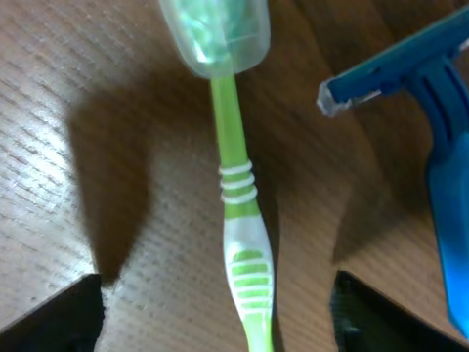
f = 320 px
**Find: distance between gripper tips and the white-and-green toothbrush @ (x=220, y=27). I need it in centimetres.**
7.1 cm

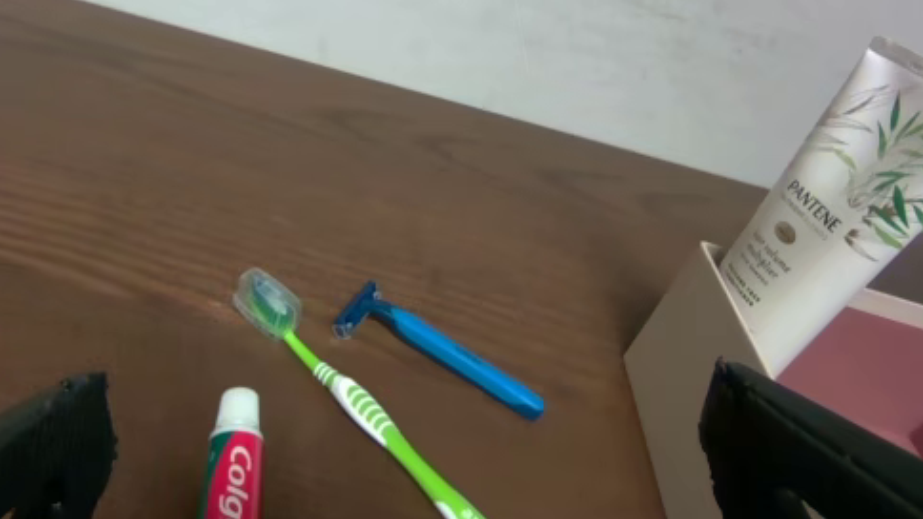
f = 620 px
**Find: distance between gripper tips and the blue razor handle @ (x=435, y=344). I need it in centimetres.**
23.5 cm

